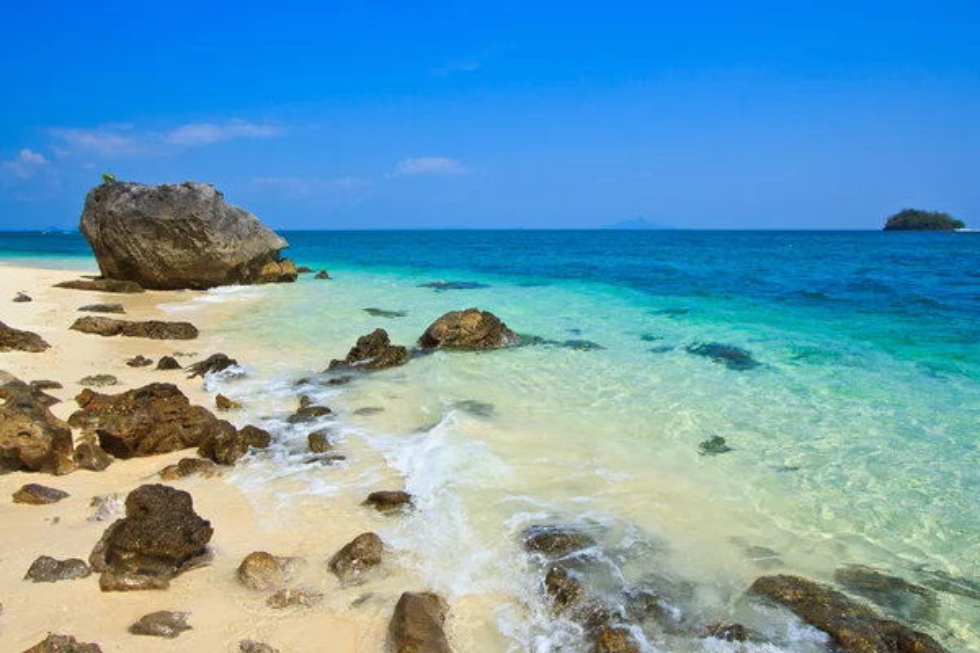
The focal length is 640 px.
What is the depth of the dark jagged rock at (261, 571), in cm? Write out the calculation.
Edge pixels: (237, 571), (285, 571)
Physical size ≈ 34.2 cm
Size in the image = 285 − 237 = 48 px
Distance = focal length × physical size / size in the image = 640 × 34.2 / 48 = 456.0 cm
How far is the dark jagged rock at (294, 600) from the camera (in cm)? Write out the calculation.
Edge pixels: (267, 599), (322, 596)
Physical size ≈ 37.3 cm
Size in the image = √((322 − 267)² + (599 − 596)²) = 55 px
Distance = focal length × physical size / size in the image = 640 × 37.3 / 55 = 434.0 cm
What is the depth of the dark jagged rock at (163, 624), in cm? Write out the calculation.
Edge pixels: (131, 624), (191, 628)
Physical size ≈ 36.7 cm
Size in the image = √((191 − 131)² + (628 − 624)²) = 60 px
Distance = focal length × physical size / size in the image = 640 × 36.7 / 60 = 391.5 cm
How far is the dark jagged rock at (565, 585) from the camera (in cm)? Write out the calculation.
Edge pixels: (550, 567), (575, 606)
Physical size ≈ 33.1 cm
Size in the image = √((575 − 550)² + (606 − 567)²) = 46 px
Distance = focal length × physical size / size in the image = 640 × 33.1 / 46 = 460.5 cm
